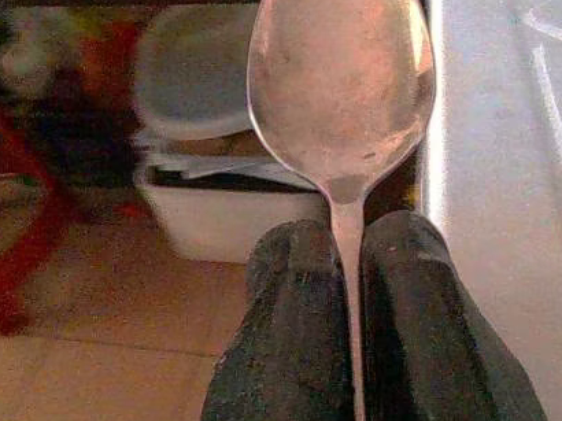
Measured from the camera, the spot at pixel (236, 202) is 88.4 cm away.
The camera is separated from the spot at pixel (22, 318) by 97.2 cm.
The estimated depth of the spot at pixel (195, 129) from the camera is 87.0 cm.
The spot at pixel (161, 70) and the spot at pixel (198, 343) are 46.1 cm apart.
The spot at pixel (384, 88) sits 12.8 cm from the camera.
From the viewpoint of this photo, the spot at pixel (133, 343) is 92.8 cm away.
